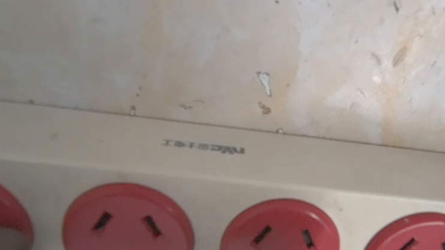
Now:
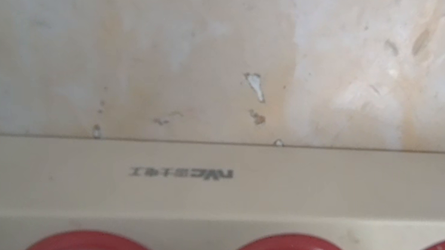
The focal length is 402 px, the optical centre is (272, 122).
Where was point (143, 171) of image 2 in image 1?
[173, 143]
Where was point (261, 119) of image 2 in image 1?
[268, 110]
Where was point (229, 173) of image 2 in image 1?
[241, 150]
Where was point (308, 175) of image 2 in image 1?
[303, 157]
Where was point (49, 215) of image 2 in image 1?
[98, 172]
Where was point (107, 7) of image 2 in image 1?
[152, 11]
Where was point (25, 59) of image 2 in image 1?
[82, 48]
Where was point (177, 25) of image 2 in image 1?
[206, 30]
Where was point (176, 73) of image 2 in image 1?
[201, 68]
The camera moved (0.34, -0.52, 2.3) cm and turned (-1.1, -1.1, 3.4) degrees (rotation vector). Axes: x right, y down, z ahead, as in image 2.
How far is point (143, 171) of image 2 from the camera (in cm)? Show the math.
Match in image 1: (173, 143)
Lens distortion: small
With the camera's turn undone = (173, 143) rotated by (1.1, 1.1, -3.4) degrees = (182, 141)
Shift in x = 182 − 143 = 39 px
Pixels from centre = 182 − 272 = -90 px
Depth = (focal length × move right − pixels from centre × move ahead) ÷ shift = (402 × 0.34 − (-90) × 2.3) ÷ 39 = (136.68 − (-207)) ÷ 39 = 343.68 ÷ 39 = 8.8 cm
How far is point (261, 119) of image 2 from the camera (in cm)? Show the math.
Match in image 1: (268, 110)
Lens distortion: small
With the camera's turn undone = (268, 110) rotated by (1.1, 1.1, -3.4) degrees = (275, 102)
Shift in y = 102 − 119 = -17 px
Pixels from centre = 102 − 122 = -20 px
Depth = (focal length × move down − pixels from centre × move ahead) ÷ shift = (402 × (-0.52) − (-20) × 2.3) ÷ (-17) = (-209.04 − (-46)) ÷ (-17) = -163.04 ÷ (-17) = 9.6 cm
